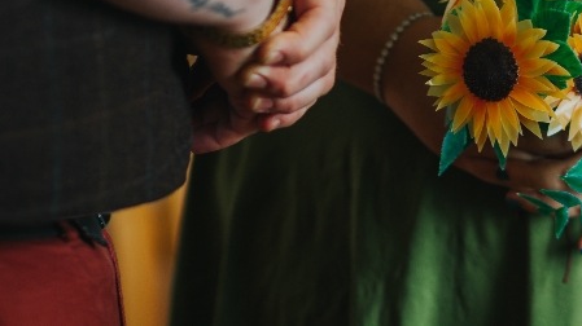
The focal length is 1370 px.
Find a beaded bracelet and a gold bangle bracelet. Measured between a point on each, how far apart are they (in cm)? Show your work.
Beaded bracelet: at (389, 49), depth ~ 99.6 cm
Gold bangle bracelet: at (274, 16), depth ~ 78.5 cm
Offset across the image ~ 6.7 cm
Depth offset = 99.6 - 78.5 = 21.1 cm
Total distance = sqrt(offset across the image**2 + depth offset**2) = sqrt(6.7**2 + 21.1**2) = 22.1 cm
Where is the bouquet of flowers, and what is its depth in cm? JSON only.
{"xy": [556, 31], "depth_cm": 86.8}
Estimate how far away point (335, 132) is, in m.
1.063
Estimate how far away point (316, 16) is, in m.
0.807
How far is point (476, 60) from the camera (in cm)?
88.8
